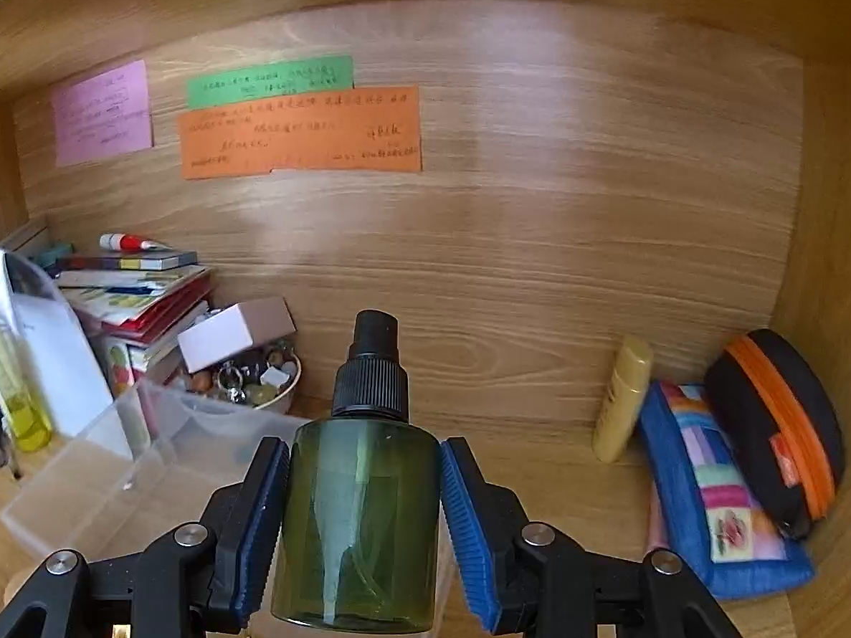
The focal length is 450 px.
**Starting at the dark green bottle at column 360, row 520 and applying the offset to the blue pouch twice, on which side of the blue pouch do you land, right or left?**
right

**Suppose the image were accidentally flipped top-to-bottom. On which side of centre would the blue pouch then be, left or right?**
right

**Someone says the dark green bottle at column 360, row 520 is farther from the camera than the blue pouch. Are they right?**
no

